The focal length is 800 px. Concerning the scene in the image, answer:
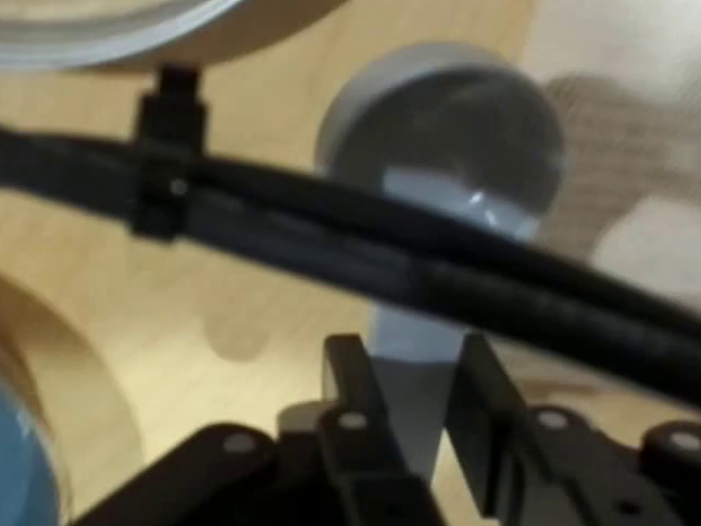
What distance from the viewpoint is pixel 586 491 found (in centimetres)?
10.5

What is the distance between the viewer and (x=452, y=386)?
168 millimetres

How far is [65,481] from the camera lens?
0.845 feet

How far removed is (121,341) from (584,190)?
157 millimetres

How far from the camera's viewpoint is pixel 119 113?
0.233 metres

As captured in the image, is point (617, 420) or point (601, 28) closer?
point (601, 28)

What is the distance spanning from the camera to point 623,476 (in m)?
0.109

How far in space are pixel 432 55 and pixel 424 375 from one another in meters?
0.063

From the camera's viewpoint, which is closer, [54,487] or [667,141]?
[667,141]

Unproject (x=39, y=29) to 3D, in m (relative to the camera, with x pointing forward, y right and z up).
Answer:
(0.210, -0.083, 0.062)

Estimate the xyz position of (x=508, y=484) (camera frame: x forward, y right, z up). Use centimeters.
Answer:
(13.5, 2.6, -3.7)

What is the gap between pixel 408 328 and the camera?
0.160m

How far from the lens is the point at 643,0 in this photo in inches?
8.51

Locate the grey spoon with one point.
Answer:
(450, 129)

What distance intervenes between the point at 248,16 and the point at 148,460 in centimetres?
16.7

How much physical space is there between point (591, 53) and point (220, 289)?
130 millimetres

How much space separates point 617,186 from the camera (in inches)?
9.29

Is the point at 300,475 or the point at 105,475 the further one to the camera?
the point at 105,475
